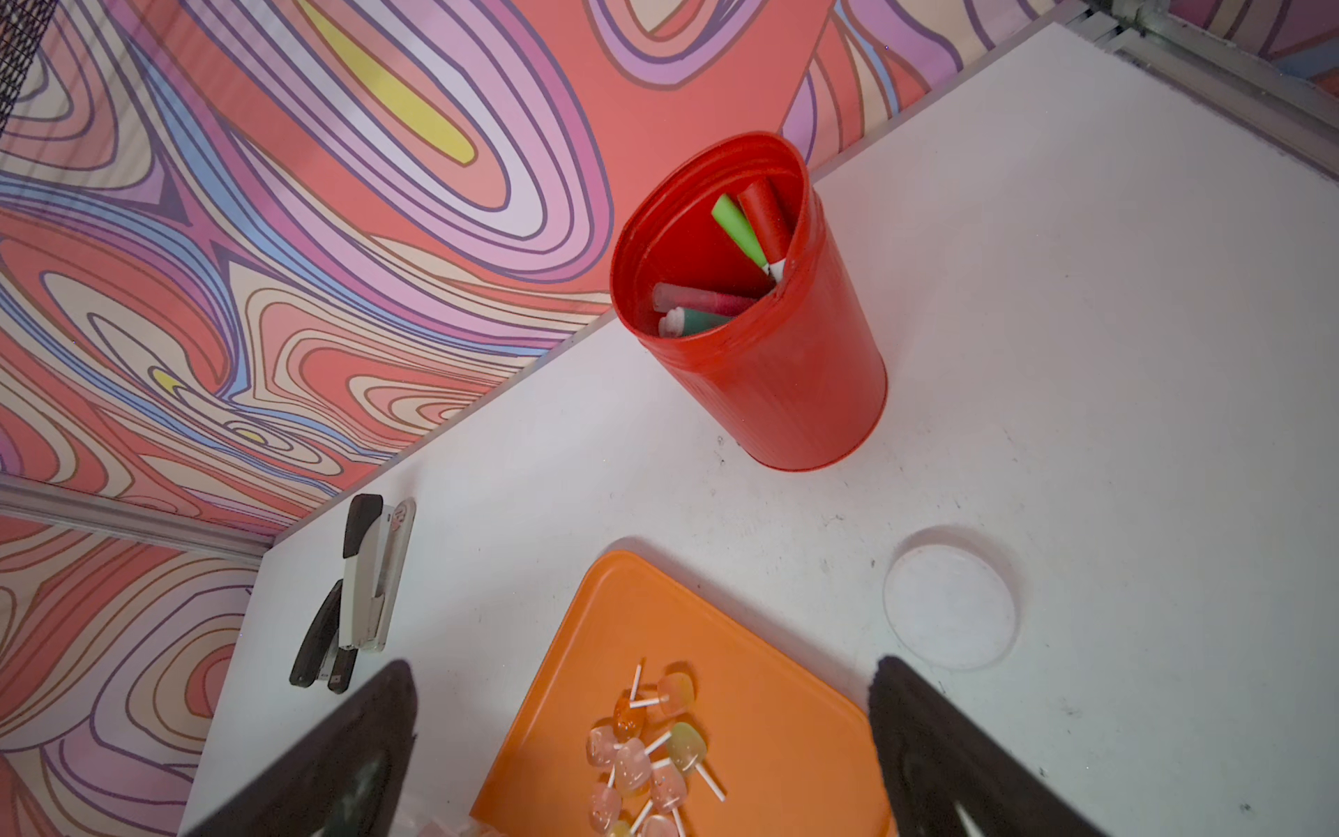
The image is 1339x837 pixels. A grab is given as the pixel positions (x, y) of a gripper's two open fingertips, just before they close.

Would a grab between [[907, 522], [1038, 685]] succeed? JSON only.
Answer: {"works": true}

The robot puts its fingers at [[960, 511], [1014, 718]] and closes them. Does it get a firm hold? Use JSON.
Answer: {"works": true}

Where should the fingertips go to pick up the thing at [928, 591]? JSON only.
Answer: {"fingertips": [[872, 635], [1027, 575]]}

